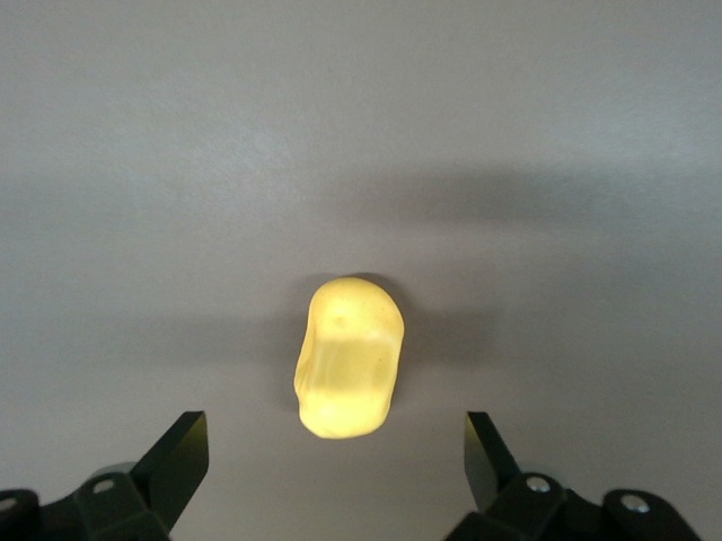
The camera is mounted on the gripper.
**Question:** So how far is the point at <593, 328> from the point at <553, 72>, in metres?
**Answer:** 0.153 m

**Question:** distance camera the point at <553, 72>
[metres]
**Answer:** 0.239 m

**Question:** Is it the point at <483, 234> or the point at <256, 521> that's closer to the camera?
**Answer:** the point at <483, 234>

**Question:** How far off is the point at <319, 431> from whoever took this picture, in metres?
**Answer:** 0.240 m

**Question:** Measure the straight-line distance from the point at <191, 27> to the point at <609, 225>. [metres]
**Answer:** 0.265 m

